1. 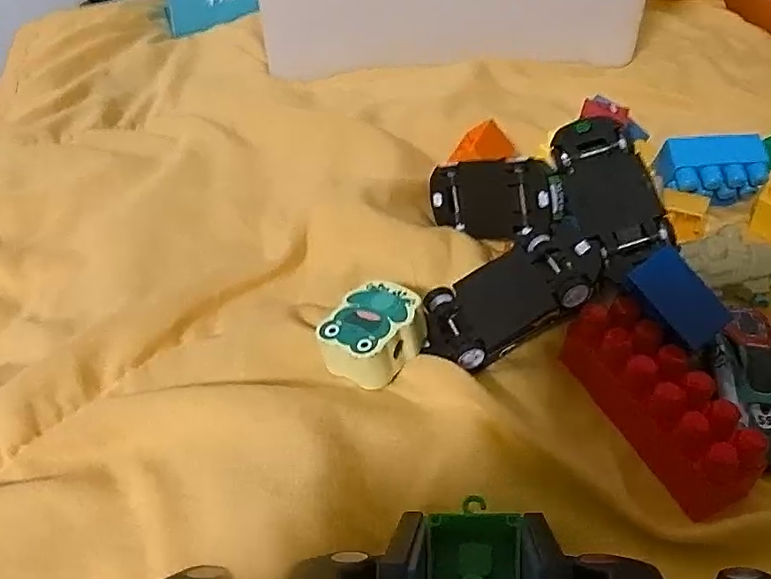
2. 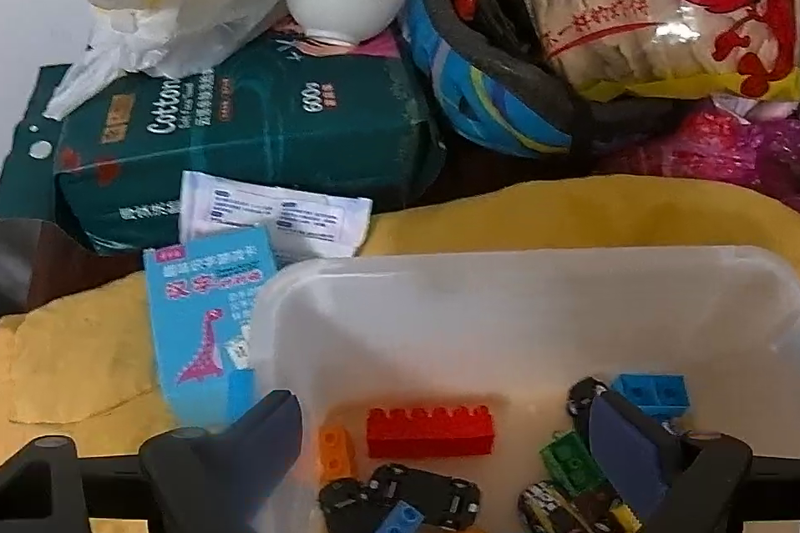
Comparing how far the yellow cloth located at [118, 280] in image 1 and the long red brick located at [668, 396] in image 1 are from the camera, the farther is the yellow cloth.
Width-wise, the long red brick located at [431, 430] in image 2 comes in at 3 centimeters.
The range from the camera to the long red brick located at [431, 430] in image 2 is 36 centimeters.
